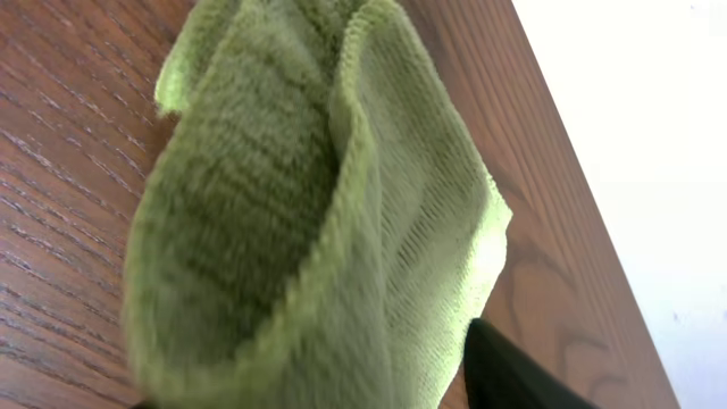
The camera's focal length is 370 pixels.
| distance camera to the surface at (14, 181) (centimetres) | 9.5 |
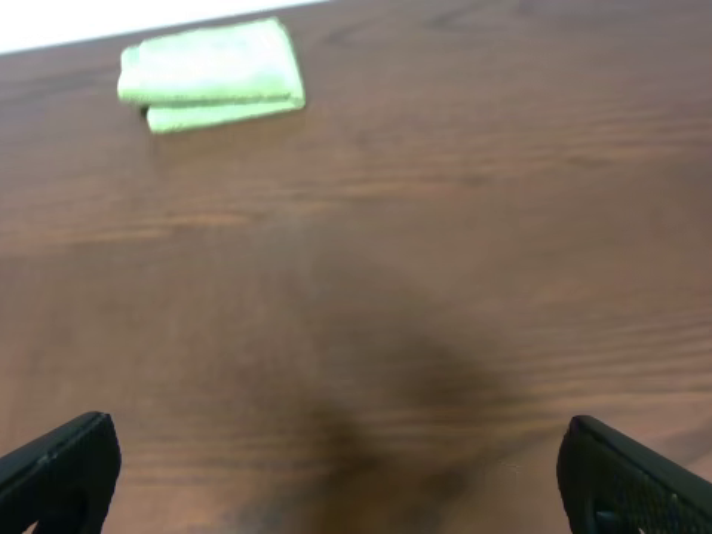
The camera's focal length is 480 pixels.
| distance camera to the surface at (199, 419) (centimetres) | 26.0 |
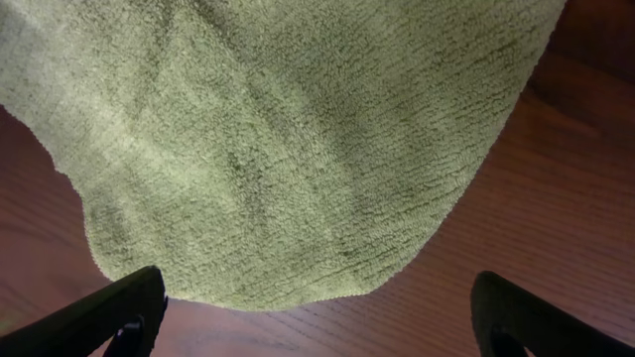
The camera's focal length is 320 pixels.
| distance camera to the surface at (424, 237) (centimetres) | 15.1 |
